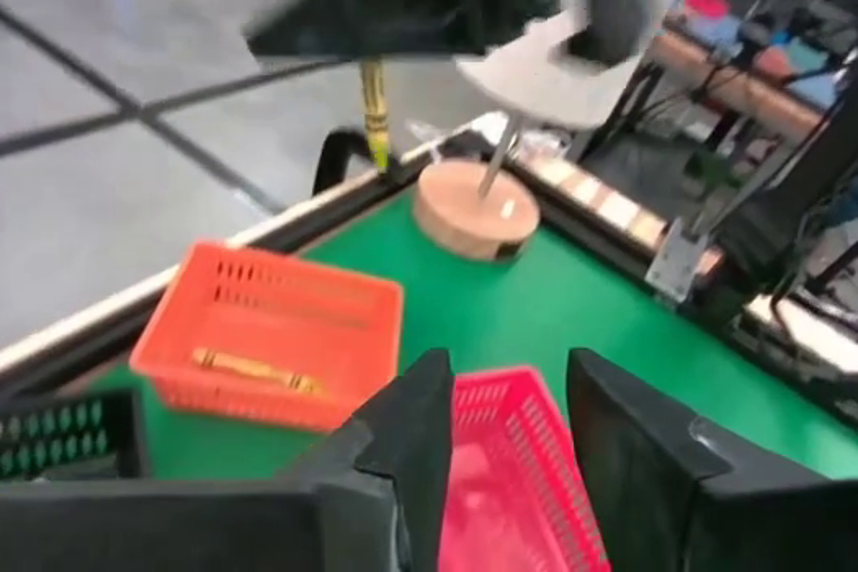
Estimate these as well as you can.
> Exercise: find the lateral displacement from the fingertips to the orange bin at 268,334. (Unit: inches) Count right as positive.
-6.2
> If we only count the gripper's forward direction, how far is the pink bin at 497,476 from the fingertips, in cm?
22.8
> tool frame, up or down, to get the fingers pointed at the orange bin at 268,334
down
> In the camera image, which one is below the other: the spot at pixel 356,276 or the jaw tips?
the jaw tips
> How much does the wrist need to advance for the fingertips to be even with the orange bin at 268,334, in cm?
27.0
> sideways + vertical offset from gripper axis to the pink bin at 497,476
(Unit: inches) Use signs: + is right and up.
(0.7, -8.6)
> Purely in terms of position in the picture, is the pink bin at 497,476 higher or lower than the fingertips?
lower
